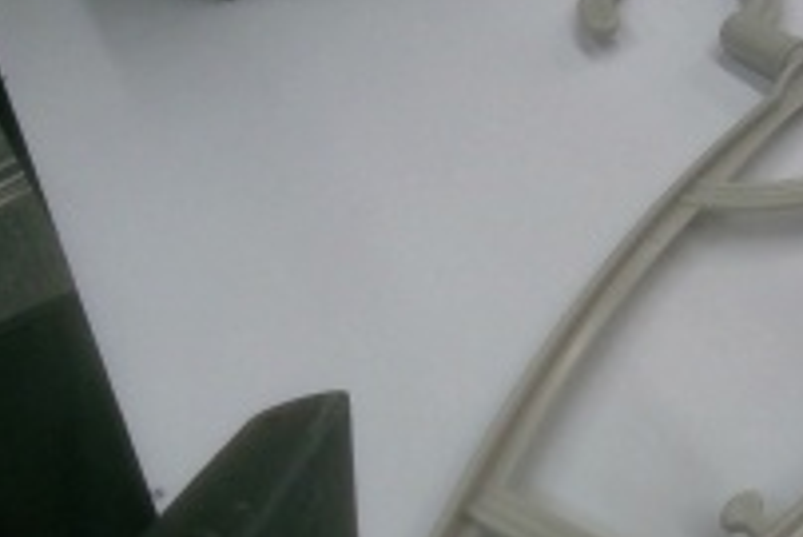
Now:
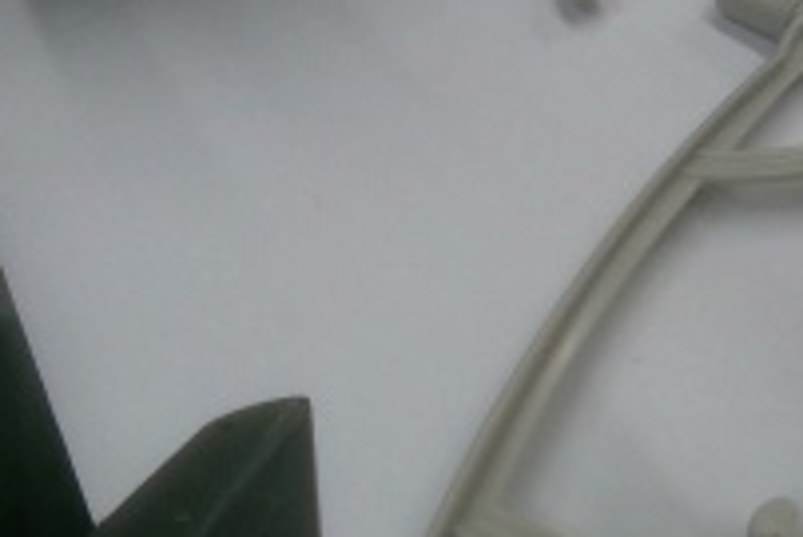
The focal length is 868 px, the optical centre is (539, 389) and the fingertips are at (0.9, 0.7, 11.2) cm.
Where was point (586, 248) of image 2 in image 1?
[593, 264]
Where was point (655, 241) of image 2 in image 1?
[655, 261]
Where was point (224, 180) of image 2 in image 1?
[268, 187]
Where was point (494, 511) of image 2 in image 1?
[503, 493]
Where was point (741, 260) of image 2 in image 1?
[733, 279]
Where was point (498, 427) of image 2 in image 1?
[509, 420]
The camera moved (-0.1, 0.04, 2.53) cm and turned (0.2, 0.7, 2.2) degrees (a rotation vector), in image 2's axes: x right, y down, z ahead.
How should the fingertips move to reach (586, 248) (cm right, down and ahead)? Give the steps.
In image 1: (593, 264)
Lens distortion: small
Corrected for the turn = (593, 264) rotated by (-0.2, -0.7, -2.2) degrees = (578, 265)
Disparity in y = 265 - 248 = 17 px
Pixels from centre = 265 - 389 = -124 px
Depth = (focal length × move down - pixels from centre × move ahead) / disparity = (868 × 0.04 - (-124) × 2.53) / 17 = (34.72 - (-313.72)) / 17 = 348.44 / 17 = 20.5 cm
Right of the camera = (x - centre x) × depth / focal length = (586 - 539) × 20.5 / 868 = 1.1 cm
Down from the camera = (y - centre y) × depth / focal length = (248 - 389) × 20.5 / 868 = -3.3 cm
From the fingertips = (right, down, depth) - fingertips = (1.1, -3.3, 20.5) - (0.9, 0.7, 11.2) = (0.2, -4.0, 9.3) cm
Between the fingers? no
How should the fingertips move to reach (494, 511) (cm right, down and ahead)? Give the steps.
In image 1: (503, 493)
Lens distortion: small
Corrected for the turn = (503, 493) rotated by (-0.2, -0.7, -2.2) degrees = (496, 498)
Disparity in y = 498 - 511 = -13 px
Pixels from centre = 498 - 389 = 109 px
Depth = (focal length × move down - pixels from centre × move ahead) / disparity = (868 × 0.04 - 109 × 2.53) / (-13) = (34.72 - 275.77) / (-13) = -241.05 / (-13) = 18.5 cm
Right of the camera = (x - centre x) × depth / focal length = (494 - 539) × 18.5 / 868 = -1.0 cm
Down from the camera = (y - centre y) × depth / focal length = (511 - 389) × 18.5 / 868 = 2.6 cm
From the fingertips = (right, down, depth) - fingertips = (-1.0, 2.6, 18.5) - (0.9, 0.7, 11.2) = (-1.9, 1.9, 7.3) cm
Between the fingers? no
